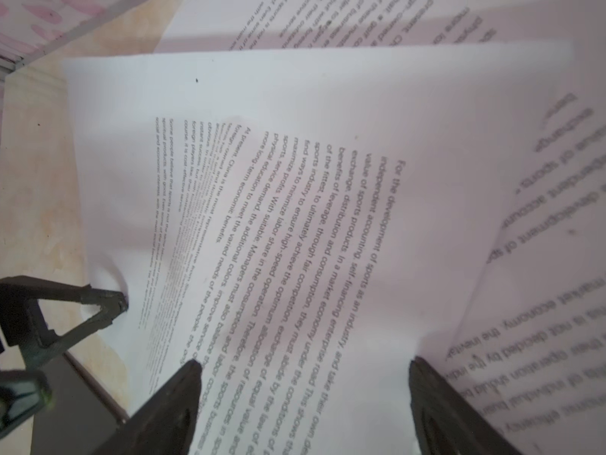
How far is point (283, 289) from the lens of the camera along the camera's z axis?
0.12 m

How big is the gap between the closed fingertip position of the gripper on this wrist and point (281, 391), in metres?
0.03

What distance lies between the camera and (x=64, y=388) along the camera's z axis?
0.25 metres

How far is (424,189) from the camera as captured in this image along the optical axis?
0.307 ft

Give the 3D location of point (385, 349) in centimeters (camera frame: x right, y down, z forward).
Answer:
(3.3, 4.5, 10.0)

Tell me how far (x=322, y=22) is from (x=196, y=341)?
0.17m

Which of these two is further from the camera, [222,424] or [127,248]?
[127,248]

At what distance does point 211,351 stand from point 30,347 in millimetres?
156

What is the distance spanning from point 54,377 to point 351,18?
1.302 ft

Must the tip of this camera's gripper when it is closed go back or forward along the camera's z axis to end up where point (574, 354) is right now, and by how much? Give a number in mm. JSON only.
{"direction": "back", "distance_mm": 19}

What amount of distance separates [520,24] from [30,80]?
1.698ft

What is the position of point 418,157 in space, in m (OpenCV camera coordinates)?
(0.043, -0.024, 0.094)

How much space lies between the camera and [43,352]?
186mm

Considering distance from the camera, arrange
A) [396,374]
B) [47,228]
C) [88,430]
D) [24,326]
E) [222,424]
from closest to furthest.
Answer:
1. [396,374]
2. [222,424]
3. [24,326]
4. [88,430]
5. [47,228]

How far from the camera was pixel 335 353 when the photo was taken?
0.11 meters

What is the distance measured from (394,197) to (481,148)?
3.2 centimetres

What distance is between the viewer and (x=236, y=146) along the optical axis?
0.14 metres

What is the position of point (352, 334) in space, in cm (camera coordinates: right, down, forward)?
(2.1, 4.2, 10.6)

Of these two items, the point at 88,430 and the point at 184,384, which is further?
the point at 88,430

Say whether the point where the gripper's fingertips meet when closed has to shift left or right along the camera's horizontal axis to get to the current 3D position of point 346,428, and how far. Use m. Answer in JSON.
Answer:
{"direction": "right", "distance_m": 0.019}

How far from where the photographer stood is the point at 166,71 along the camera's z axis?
0.559ft

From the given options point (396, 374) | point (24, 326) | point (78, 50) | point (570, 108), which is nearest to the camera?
point (570, 108)

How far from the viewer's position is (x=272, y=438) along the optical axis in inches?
4.71

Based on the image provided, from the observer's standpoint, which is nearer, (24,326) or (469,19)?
(469,19)

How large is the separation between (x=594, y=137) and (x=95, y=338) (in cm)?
33.6

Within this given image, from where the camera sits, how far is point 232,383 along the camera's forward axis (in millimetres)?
131

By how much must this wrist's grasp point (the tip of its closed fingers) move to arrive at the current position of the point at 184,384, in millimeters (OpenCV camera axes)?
(-37, -4, -13)
